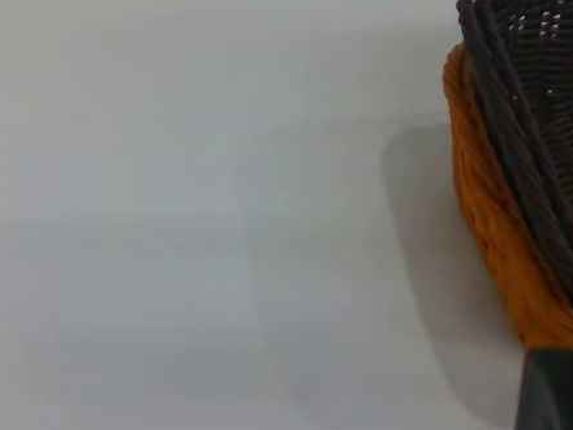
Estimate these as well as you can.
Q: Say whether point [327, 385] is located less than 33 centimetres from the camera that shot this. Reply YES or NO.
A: NO
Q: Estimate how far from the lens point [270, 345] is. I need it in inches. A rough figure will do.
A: 17 inches
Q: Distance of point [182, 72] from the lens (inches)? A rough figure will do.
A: 21 inches
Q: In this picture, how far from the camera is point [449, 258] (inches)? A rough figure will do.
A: 19 inches
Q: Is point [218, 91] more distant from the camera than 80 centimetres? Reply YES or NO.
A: NO
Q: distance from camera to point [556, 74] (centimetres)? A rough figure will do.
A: 50 centimetres
